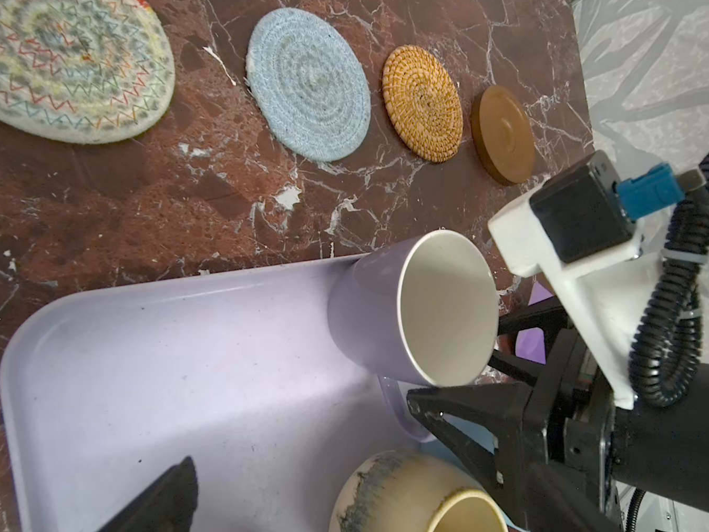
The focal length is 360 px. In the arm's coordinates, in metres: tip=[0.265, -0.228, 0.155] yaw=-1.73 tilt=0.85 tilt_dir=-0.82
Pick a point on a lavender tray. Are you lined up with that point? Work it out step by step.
Lavender tray: at (183, 377)
Spot straight below the gripper: (215, 412)
Gap right in the image ~ -0.018 m
Gap up in the image ~ 0.019 m
Image right, in the arm's axes = (cos(yaw), sin(yaw)) = (cos(-1.73), sin(-1.73)) = (-0.159, -0.987)
Image up, in the arm's axes = (-sin(yaw), cos(yaw)) = (0.987, -0.159)
Move = gap right * image right + gap up * image up = -0.018 * (-0.159, -0.987) + 0.019 * (0.987, -0.159) = (0.022, 0.015) m
Target = tip + move = (0.265, -0.228) + (0.022, 0.015) = (0.287, -0.213) m
Distance to move = sqrt(0.022**2 + 0.015**2) = 0.027 m
Lined up (within 0.02 m)? 0.027 >= 0.02, so no
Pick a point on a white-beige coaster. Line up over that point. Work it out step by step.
White-beige coaster: at (36, 50)
Spot straight below the gripper: (215, 412)
Gap right in the image ~ -0.098 m
Gap up in the image ~ 0.173 m
Image right, in the arm's axes = (cos(yaw), sin(yaw)) = (cos(-1.73), sin(-1.73)) = (-0.159, -0.987)
Image up, in the arm's axes = (-sin(yaw), cos(yaw)) = (0.987, -0.159)
Move = gap right * image right + gap up * image up = -0.098 * (-0.159, -0.987) + 0.173 * (0.987, -0.159) = (0.186, 0.069) m
Target = tip + move = (0.265, -0.228) + (0.186, 0.069) = (0.451, -0.159) m
Distance to move = sqrt(0.186**2 + 0.069**2) = 0.198 m
Lined up before the move (within 0.02 m)? 0.198 >= 0.02, so no
